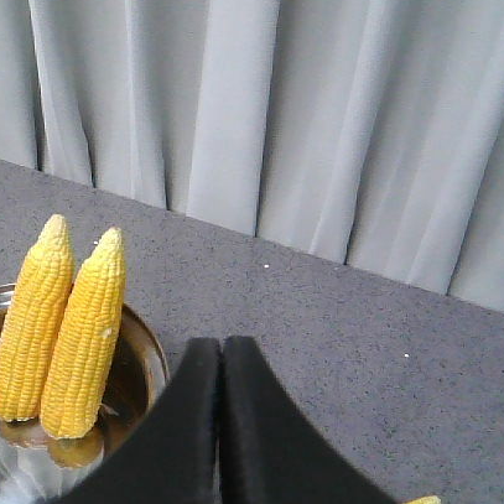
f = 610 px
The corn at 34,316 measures 4.3 centimeters across.
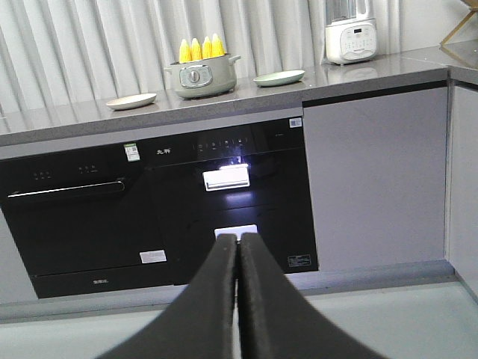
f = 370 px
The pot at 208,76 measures 12.4 centimeters across.
